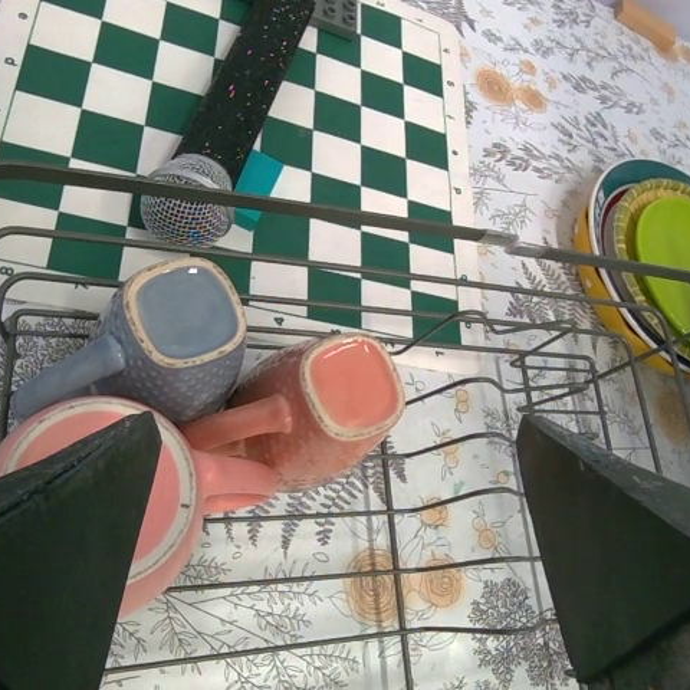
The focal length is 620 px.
For the grey cup versus the large pink mug at column 167, row 528 in the camera frame, the vertical direction is up.
The large pink mug at column 167, row 528 sits, compared with the small salmon mug at column 334, row 403, to the left in the photo.
In this photo, the way the small salmon mug at column 334, row 403 must go, left or right, to reach the grey cup is left.
the on-screen vertical direction for getting the small salmon mug at column 334, row 403 to the large pink mug at column 167, row 528 is down
